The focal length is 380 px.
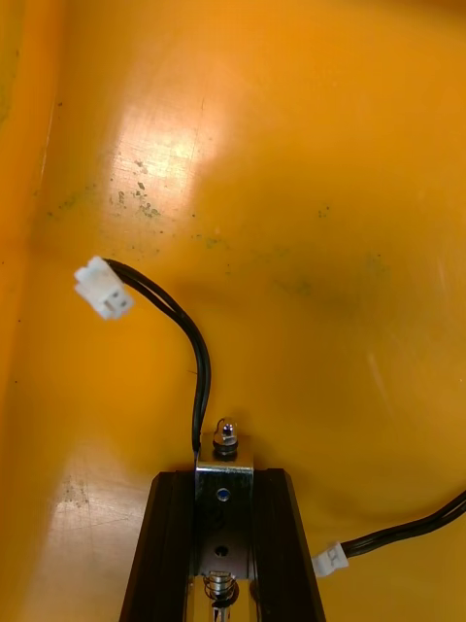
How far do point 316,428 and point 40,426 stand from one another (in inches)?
2.90

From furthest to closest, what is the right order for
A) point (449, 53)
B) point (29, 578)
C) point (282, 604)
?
point (29, 578) > point (449, 53) > point (282, 604)

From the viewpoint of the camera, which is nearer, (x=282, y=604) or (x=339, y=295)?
(x=282, y=604)

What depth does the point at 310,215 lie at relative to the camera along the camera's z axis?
0.09 metres

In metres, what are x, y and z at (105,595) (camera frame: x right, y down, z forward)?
(-0.035, 0.086, 0.110)

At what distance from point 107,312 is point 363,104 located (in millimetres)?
79

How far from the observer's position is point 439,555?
10.8 centimetres

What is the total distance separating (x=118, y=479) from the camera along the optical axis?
104 mm

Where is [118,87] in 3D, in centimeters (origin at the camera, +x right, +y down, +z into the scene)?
(-2.4, -5.0, 8.8)

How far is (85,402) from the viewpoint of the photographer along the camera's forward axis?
100mm

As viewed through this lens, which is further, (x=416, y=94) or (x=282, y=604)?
(x=416, y=94)

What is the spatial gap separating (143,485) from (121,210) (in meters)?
0.07

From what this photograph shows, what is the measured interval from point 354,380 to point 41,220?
0.292ft

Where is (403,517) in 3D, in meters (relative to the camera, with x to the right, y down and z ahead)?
(0.051, 0.061, 0.106)

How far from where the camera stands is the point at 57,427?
10.1 centimetres

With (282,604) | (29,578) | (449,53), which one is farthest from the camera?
(29,578)

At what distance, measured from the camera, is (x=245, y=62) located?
87 millimetres

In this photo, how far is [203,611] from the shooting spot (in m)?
0.11

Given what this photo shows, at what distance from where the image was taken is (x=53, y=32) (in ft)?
0.27

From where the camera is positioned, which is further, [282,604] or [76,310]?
[76,310]

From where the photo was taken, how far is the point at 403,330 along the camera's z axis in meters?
0.10

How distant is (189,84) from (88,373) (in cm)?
7.5

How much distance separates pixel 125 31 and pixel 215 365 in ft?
0.27
